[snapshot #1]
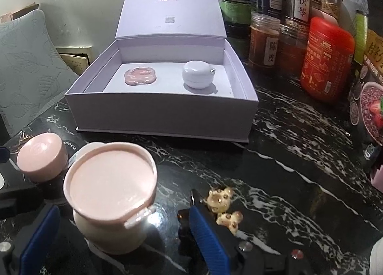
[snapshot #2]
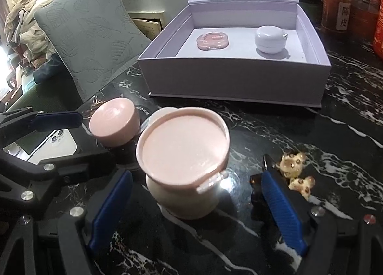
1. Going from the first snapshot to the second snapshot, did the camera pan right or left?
Left.
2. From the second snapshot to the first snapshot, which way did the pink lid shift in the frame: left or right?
Left.
